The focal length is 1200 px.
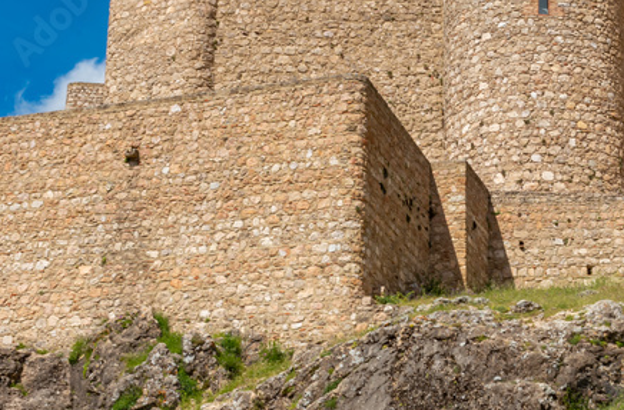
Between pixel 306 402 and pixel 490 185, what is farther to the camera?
pixel 490 185

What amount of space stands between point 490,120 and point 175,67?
7.94 m

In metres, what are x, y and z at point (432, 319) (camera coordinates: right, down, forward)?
(1.67, 1.59, 16.66)

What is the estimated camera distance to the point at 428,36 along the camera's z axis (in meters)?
28.6

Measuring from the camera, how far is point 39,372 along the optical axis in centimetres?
1906

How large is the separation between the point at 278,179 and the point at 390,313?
3.01 m

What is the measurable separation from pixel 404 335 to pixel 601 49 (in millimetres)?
11460

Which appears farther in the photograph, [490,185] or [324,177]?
[490,185]

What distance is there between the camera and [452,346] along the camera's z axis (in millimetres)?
15984

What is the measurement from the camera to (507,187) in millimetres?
24163

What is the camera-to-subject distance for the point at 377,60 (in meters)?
28.5

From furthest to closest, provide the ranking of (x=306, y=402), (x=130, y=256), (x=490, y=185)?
1. (x=490, y=185)
2. (x=130, y=256)
3. (x=306, y=402)

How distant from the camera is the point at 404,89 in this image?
92.5 feet

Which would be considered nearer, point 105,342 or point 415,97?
point 105,342

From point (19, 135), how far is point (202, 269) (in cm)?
444

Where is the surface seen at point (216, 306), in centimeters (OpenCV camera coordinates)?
(-142, 154, 1861)

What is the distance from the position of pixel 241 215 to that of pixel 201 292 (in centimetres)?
133

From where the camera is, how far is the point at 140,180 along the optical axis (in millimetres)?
20002

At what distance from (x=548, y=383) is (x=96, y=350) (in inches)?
287

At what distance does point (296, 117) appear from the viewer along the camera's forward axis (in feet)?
62.9

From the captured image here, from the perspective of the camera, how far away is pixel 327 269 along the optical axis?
59.4 ft

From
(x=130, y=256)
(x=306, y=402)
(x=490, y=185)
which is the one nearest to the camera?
(x=306, y=402)

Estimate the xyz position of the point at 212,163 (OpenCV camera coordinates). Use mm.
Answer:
(-1562, -660, 19564)
